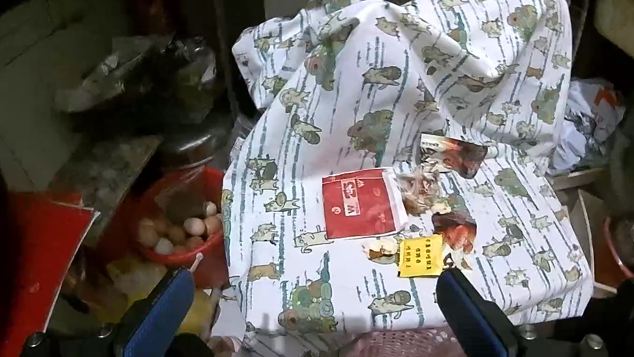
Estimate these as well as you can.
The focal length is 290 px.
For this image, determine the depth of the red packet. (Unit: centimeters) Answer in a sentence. It's 41.1 cm away.
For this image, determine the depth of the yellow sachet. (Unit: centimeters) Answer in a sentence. It's 34.3 cm away.
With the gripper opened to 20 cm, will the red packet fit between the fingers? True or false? True
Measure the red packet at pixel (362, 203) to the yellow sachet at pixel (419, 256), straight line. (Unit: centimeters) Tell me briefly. roughly 11.5 cm
